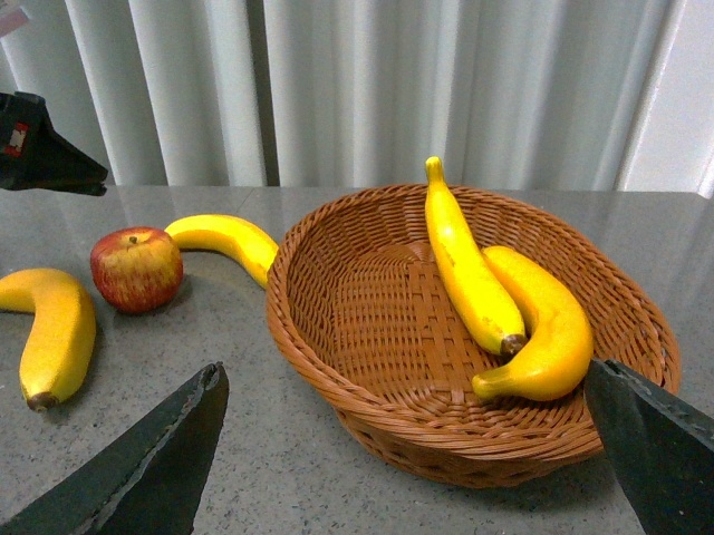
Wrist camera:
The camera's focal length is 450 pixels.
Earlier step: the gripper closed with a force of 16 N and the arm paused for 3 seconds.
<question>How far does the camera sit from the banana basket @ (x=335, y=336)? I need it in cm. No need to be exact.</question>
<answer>33 centimeters</answer>
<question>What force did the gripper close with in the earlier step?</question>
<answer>The gripper closed with a force of 16 N.</answer>
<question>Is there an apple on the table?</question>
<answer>Yes, a red and yellow apple is on the table.</answer>
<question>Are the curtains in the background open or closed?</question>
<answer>Closed</answer>
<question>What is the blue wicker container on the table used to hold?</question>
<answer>It's brown, not blue; it holds fruit.</answer>
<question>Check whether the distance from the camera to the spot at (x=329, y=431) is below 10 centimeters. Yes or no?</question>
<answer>no</answer>
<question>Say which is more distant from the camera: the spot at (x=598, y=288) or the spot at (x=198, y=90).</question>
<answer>the spot at (x=198, y=90)</answer>
